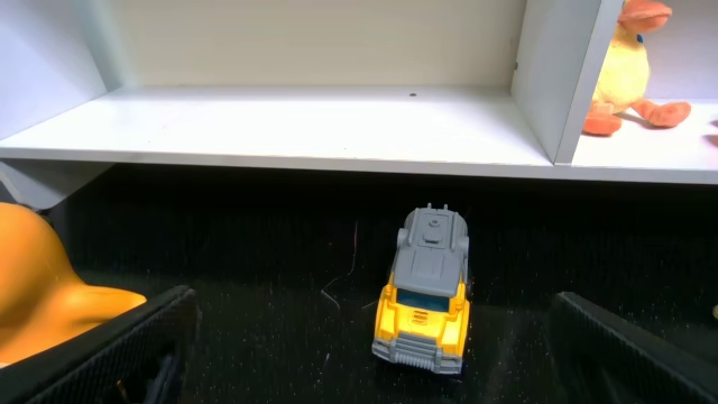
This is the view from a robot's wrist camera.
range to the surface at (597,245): 34 centimetres
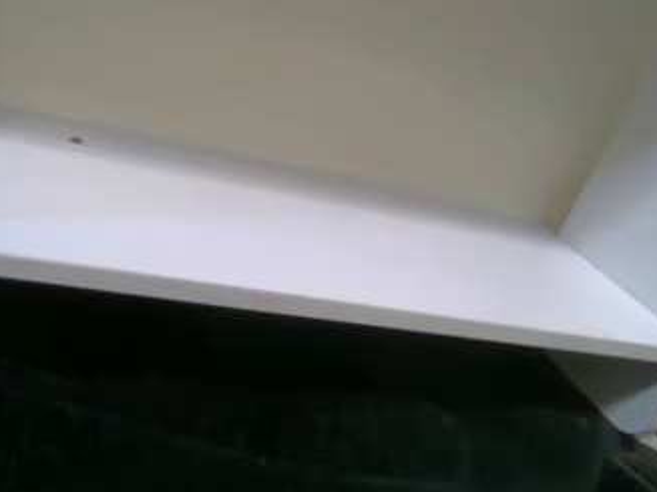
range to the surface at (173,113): 48 centimetres
